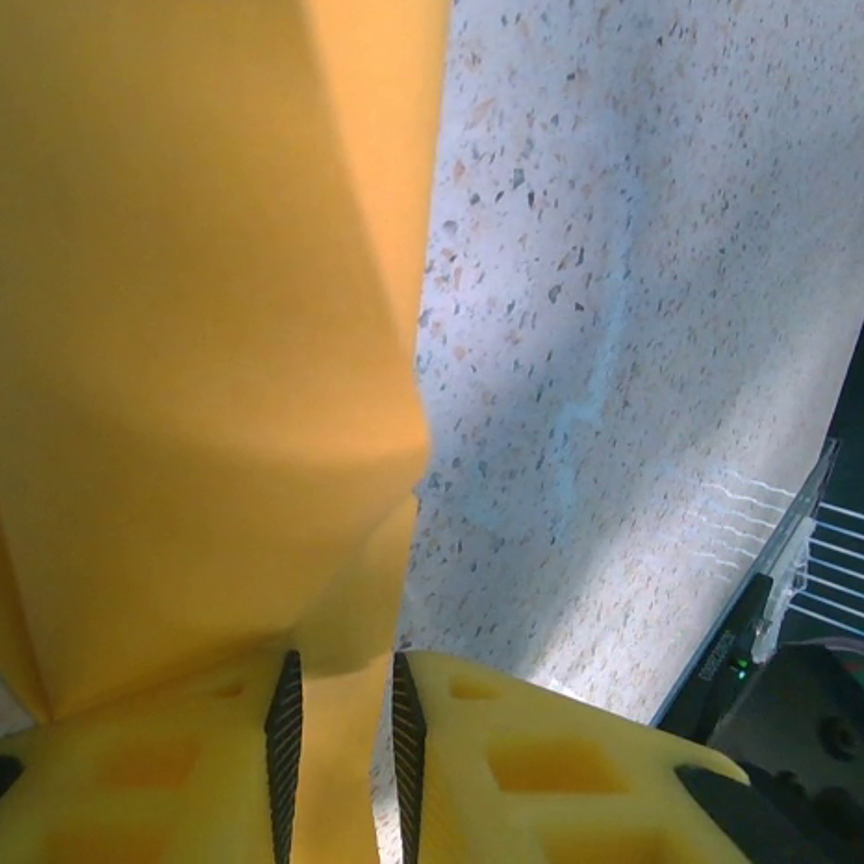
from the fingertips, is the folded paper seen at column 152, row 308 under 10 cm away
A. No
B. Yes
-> B. Yes
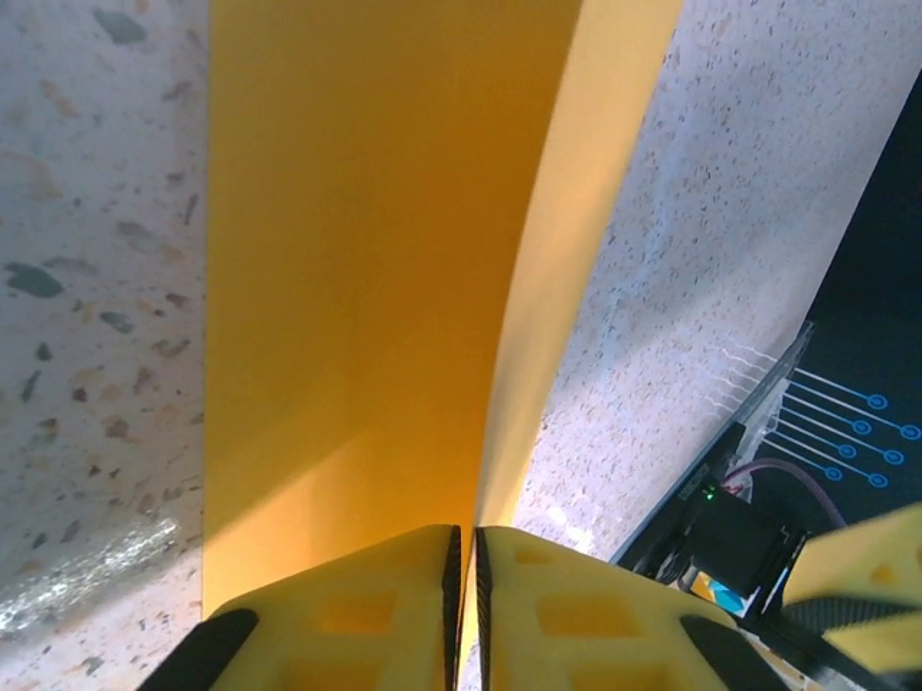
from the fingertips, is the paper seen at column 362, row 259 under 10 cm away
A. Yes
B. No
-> A. Yes
